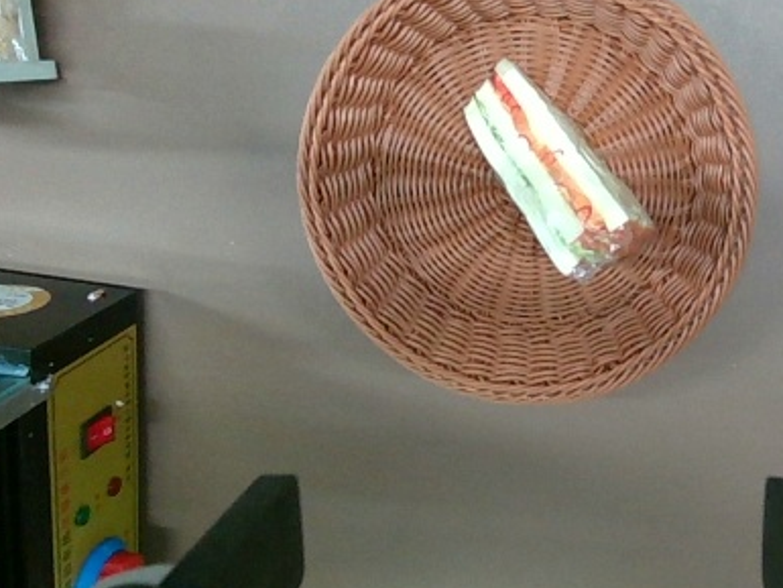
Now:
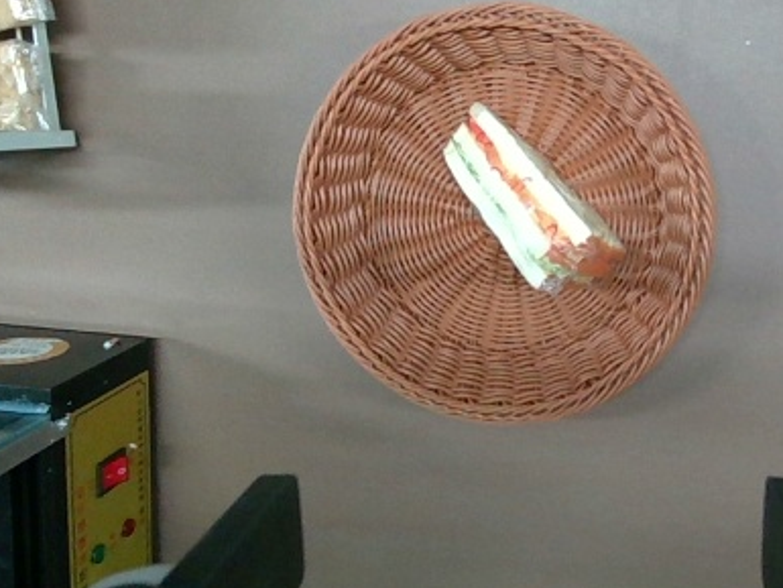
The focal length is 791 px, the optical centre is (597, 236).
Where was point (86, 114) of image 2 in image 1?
[68, 43]
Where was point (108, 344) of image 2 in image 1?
[93, 297]
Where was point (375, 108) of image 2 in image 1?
[391, 58]
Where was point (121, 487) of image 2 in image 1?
[106, 447]
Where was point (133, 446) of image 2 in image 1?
[119, 404]
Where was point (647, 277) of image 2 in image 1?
[675, 257]
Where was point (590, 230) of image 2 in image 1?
[626, 214]
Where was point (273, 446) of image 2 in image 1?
[268, 408]
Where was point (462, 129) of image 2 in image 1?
[486, 87]
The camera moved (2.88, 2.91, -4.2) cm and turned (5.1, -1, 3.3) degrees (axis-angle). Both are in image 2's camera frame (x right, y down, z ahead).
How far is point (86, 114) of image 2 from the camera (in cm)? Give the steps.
Match in image 1: (68, 43)
Lens distortion: small
With the camera's turn undone = (68, 43) rotated by (-5.1, 1, -3.3) degrees = (88, 147)
Parallax in y = 147 − 114 = 33 px
Pixels from centre = 147 − 236 = -89 px
Depth = (focal length × move down − pixels from centre × move ahead) ÷ parallax = (791 × 2.91 − (-89) × (-4.2)) ÷ 33 = (2301.81 − 373.8) ÷ 33 = 1928.01 ÷ 33 = 58.4 cm
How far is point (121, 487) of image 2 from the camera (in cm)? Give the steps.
Match in image 1: (106, 447)
Lens distortion: small
With the camera's turn undone = (106, 447) rotated by (-5.1, 1, -3.3) degrees = (126, 550)
Parallax in y = 550 − 487 = 63 px
Pixels from centre = 550 − 236 = 314 px
Depth = (focal length × move down − pixels from centre × move ahead) ÷ parallax = (791 × 2.91 − 314 × (-4.2)) ÷ 63 = (2301.81 − (-1318.8)) ÷ 63 = 3620.61 ÷ 63 = 57.5 cm
